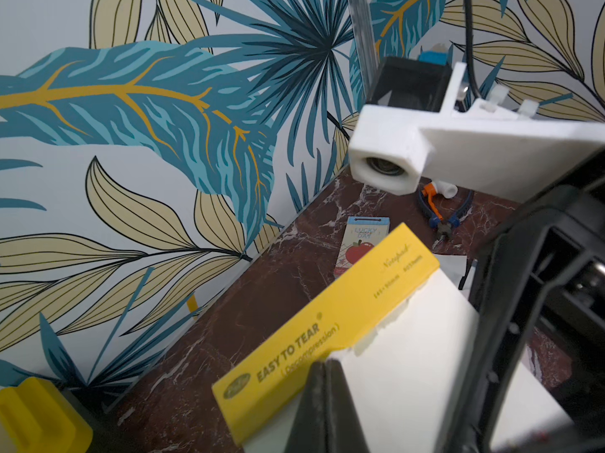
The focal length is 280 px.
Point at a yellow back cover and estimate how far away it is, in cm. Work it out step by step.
Location: (345, 312)
Edge pixels: (224, 416), (422, 244)
Size in pixels = √((422 - 224)² + (416 - 244)²) = 262 px
Actual size ≈ 9.0 cm
Depth = focal length · actual size / size in pixels = 280 · 9.0 / 262 = 9.6 cm
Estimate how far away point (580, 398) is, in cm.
9.3
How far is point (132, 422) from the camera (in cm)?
48.9
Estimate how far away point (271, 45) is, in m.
0.57
